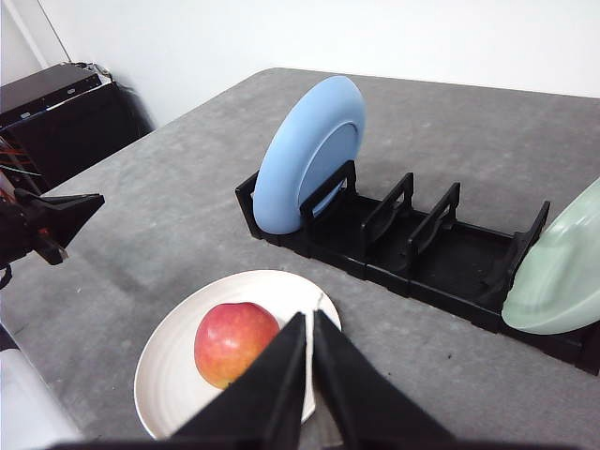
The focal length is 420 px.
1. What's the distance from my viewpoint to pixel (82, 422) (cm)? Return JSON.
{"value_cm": 41}
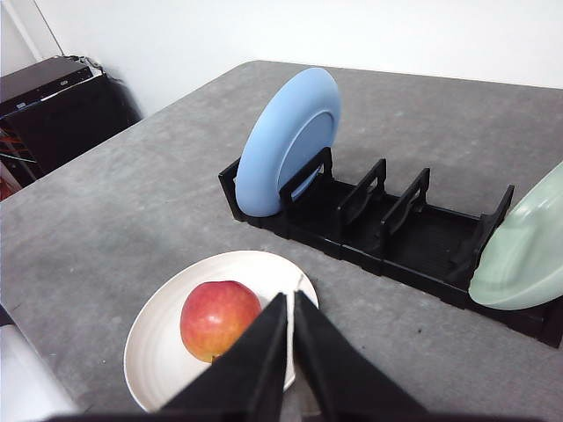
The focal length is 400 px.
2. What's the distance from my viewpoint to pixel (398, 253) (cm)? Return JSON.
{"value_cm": 45}
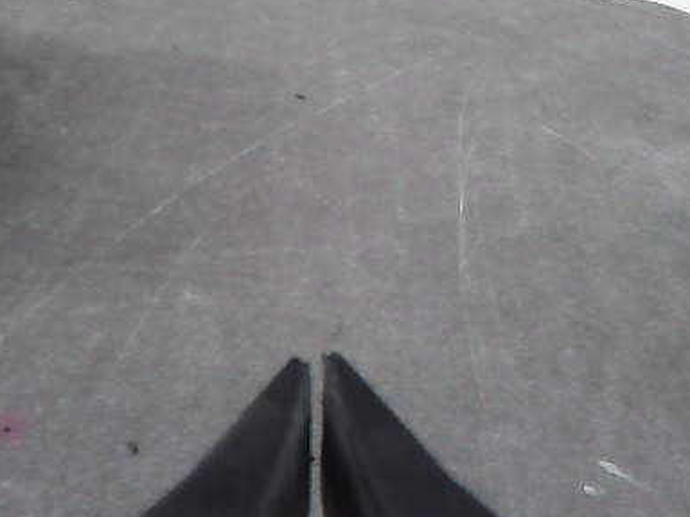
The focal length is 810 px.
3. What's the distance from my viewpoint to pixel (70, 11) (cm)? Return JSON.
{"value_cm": 47}
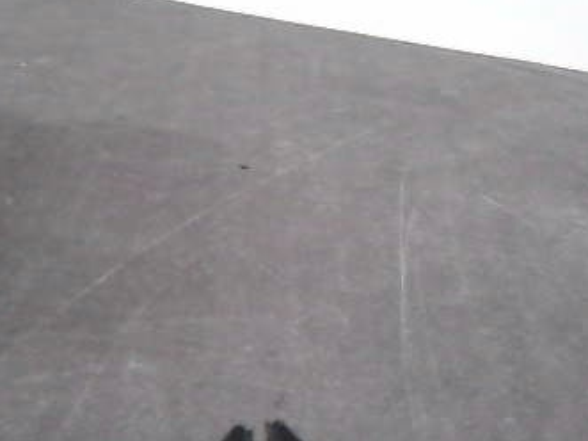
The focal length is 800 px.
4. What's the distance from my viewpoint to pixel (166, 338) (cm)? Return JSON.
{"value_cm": 31}
